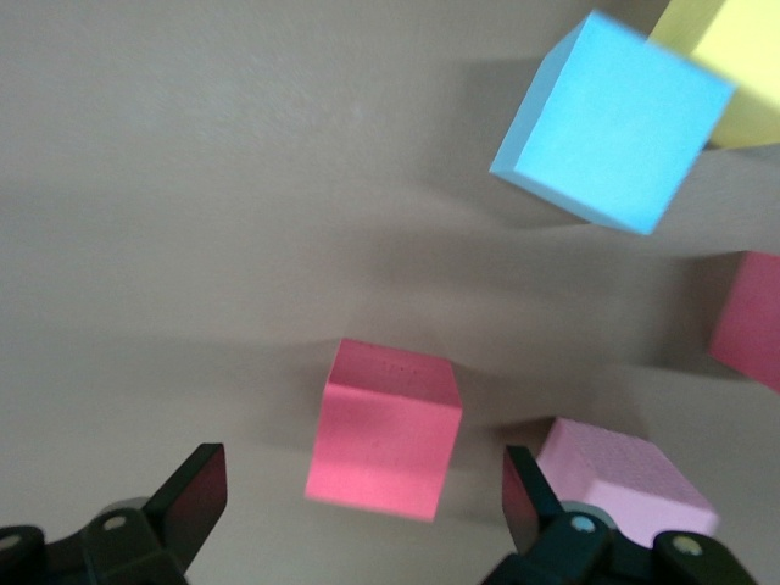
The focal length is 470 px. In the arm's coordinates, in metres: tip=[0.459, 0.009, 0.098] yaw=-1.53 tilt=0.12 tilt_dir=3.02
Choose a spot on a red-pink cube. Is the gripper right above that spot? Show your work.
Red-pink cube: pixel (746, 340)
Going straight down, the gripper lands at: (371, 427)
Offset right in the picture ≈ 0.185 m
Offset up in the picture ≈ 0.022 m
Picture right, in the arm's axes = (cos(yaw), sin(yaw)) = (cos(-1.53), sin(-1.53)) = (0.041, -0.999)
Picture up, in the arm's axes = (-sin(yaw), cos(yaw)) = (0.999, 0.041)
Move = offset right × picture right + offset up × picture up = 0.185 × (0.041, -0.999) + 0.022 × (0.999, 0.041) = (0.030, -0.184) m
Target = tip + move = (0.459, 0.009) + (0.030, -0.184) = (0.489, -0.175) m
Distance to move = √(0.030² + (-0.184)²) = 0.186 m
Lined up (within 0.02 m)? 0.186 ≥ 0.02, so no
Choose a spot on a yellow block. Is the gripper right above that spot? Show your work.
Yellow block: pixel (729, 37)
Going straight down, the gripper lands at: (371, 427)
Offset right in the picture ≈ 0.134 m
Offset up in the picture ≈ 0.150 m
Picture right, in the arm's axes = (cos(yaw), sin(yaw)) = (cos(-1.53), sin(-1.53)) = (0.041, -0.999)
Picture up, in the arm's axes = (-sin(yaw), cos(yaw)) = (0.999, 0.041)
Move = offset right × picture right + offset up × picture up = 0.134 × (0.041, -0.999) + 0.150 × (0.999, 0.041) = (0.155, -0.128) m
Target = tip + move = (0.459, 0.009) + (0.155, -0.128) = (0.614, -0.119) m
Distance to move = √(0.155² + (-0.128)²) = 0.201 m
Lined up (within 0.02 m)? 0.201 ≥ 0.02, so no
